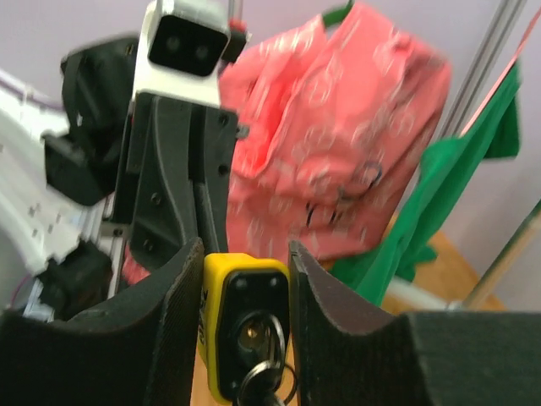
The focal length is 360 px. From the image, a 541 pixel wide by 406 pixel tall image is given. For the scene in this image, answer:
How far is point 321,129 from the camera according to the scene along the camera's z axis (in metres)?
0.493

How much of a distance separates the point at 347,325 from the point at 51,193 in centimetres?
49.4

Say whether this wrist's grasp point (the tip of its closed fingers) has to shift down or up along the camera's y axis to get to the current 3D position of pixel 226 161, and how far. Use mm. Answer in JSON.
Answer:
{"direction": "up", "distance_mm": 43}

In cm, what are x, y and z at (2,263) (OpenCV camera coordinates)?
(-45.9, 10.4, 61.0)

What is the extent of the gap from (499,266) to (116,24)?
72.4 cm

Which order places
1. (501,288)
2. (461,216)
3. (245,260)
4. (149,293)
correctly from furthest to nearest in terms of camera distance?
(461,216) → (501,288) → (245,260) → (149,293)

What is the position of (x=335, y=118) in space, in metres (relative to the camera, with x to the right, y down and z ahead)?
(0.086, -0.112, 0.486)

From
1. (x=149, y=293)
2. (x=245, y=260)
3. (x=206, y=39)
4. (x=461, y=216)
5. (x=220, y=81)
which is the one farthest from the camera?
(x=461, y=216)

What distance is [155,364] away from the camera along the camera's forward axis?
0.242ft

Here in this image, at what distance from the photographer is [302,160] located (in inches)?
20.52

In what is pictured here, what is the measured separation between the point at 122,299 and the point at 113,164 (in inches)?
9.92

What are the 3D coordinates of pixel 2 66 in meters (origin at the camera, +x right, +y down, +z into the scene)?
(-0.453, -0.231, 0.599)

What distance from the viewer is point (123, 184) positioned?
0.221m

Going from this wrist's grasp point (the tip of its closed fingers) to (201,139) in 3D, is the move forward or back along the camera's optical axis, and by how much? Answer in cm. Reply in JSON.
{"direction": "forward", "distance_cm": 6.1}

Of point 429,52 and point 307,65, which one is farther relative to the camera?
point 429,52

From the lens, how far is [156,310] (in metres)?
0.077

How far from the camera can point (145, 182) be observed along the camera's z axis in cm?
20.7

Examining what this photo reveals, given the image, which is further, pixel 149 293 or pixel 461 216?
pixel 461 216

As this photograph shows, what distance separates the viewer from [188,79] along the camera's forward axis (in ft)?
0.735

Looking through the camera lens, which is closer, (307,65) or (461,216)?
(307,65)

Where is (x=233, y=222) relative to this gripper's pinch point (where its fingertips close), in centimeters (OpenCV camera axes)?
(-5.0, 1.3, 43.0)

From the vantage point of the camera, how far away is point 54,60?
23.92 inches

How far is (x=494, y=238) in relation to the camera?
2.502 feet

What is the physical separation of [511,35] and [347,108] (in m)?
0.476

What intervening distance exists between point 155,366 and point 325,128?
45.0cm

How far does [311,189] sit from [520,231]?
299 millimetres

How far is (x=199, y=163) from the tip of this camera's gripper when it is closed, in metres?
0.079
